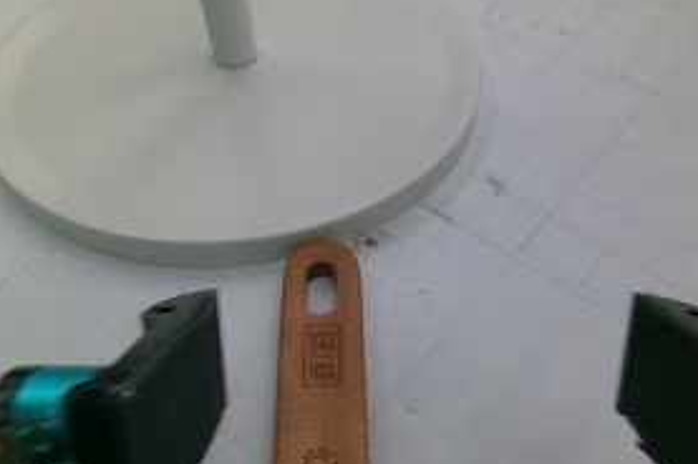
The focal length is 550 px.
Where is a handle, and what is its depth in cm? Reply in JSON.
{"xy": [321, 412], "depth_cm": 14.9}
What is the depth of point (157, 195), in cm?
18.8
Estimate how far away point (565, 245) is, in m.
0.194
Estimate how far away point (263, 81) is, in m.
0.225
